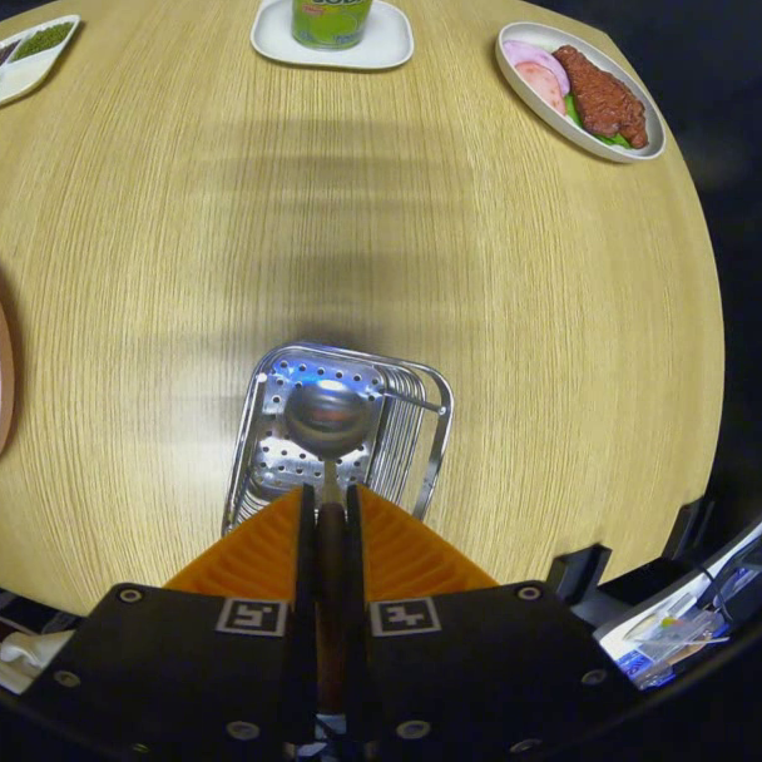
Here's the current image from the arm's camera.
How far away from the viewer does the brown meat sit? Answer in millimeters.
Around 258 mm

